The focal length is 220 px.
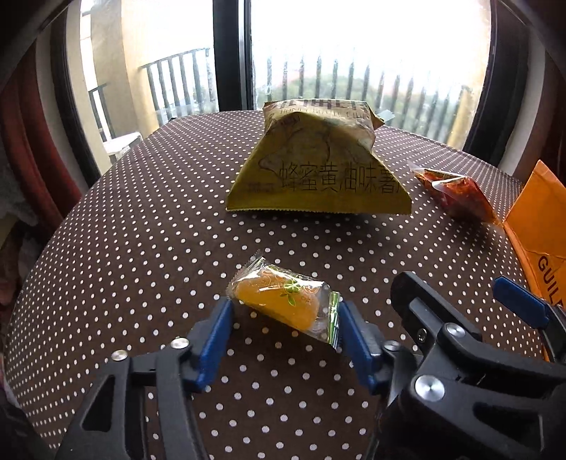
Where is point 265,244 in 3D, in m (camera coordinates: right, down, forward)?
(-0.015, 0.000, 0.152)

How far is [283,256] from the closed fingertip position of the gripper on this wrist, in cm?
3.1

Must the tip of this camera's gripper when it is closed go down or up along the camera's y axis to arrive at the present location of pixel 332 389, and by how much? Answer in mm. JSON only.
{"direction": "down", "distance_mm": 39}

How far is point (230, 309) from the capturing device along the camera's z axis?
106 millimetres

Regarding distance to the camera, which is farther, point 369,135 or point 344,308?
point 369,135

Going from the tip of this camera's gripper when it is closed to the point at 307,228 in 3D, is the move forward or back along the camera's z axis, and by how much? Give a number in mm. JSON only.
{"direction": "forward", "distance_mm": 32}

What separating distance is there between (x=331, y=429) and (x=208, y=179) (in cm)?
22.6

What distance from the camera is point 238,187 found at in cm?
16.8

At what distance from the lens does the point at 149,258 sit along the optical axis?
0.14 meters

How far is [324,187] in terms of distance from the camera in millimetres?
163

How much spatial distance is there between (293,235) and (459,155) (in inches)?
16.29

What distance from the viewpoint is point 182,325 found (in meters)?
0.11

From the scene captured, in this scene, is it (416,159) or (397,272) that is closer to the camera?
(397,272)

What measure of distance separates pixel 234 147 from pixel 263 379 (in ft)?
0.82

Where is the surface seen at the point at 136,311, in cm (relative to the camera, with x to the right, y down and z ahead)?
(-9.7, 4.3, 11.3)

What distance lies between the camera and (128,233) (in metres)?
0.15

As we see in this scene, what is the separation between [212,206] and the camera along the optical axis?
0.580ft

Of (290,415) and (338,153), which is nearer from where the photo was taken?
(290,415)

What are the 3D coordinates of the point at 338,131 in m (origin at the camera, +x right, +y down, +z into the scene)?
(0.040, -0.089, 0.152)

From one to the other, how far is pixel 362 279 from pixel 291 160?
0.10 meters

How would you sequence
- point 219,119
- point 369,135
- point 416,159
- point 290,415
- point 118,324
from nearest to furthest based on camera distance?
point 290,415 < point 118,324 < point 369,135 < point 416,159 < point 219,119

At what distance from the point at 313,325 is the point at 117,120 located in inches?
99.68

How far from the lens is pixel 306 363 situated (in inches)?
4.03

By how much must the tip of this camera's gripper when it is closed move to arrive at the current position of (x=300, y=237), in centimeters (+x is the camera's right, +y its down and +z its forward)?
(1.0, -4.0, 2.6)

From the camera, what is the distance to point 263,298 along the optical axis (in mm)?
104

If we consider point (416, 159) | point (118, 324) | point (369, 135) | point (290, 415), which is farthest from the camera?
point (416, 159)

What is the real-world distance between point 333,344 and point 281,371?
0.03 metres
